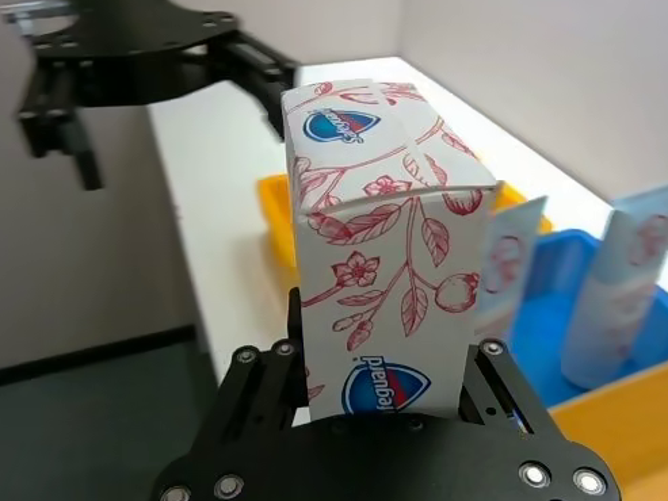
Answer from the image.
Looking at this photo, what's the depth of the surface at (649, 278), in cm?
34.5 centimeters.

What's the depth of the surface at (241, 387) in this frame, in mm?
143 millimeters.

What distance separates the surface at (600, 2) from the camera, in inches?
23.3 inches.

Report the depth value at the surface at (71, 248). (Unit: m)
1.134 meters.

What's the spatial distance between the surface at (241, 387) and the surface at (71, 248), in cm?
112.5 centimeters.

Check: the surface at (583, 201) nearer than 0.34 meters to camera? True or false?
False.

